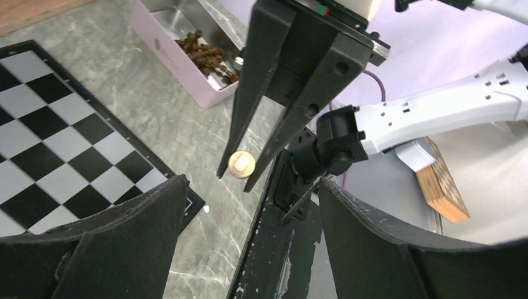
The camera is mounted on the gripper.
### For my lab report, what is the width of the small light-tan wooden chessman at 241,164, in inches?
Somewhere near 0.6 inches.

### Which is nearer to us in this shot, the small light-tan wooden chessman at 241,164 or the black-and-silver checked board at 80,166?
That would be the small light-tan wooden chessman.

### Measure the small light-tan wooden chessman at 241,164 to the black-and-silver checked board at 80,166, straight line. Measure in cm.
Roughly 22.1 centimeters in a straight line.

